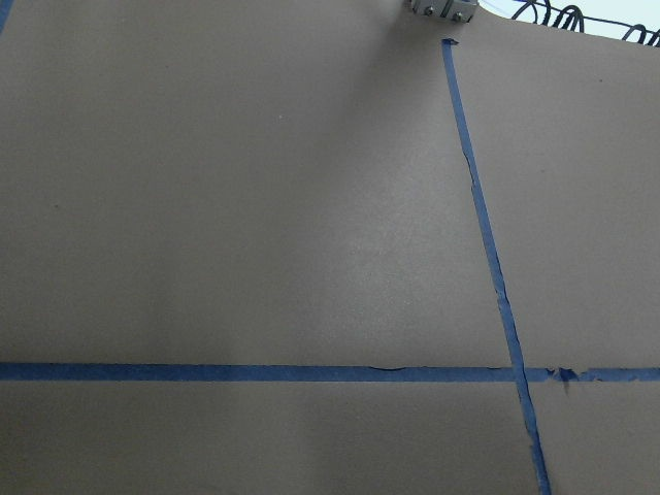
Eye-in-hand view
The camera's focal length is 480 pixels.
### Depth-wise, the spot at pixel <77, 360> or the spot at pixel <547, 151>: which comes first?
spot at pixel <77, 360>

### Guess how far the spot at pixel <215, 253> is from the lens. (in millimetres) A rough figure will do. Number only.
333

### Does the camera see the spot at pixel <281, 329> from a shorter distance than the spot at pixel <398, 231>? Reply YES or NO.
YES

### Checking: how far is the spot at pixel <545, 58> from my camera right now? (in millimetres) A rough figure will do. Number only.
523

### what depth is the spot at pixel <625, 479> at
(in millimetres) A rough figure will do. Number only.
325

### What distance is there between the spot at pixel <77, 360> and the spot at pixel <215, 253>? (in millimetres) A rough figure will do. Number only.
106

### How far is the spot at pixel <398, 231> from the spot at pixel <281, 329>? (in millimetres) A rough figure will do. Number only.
123

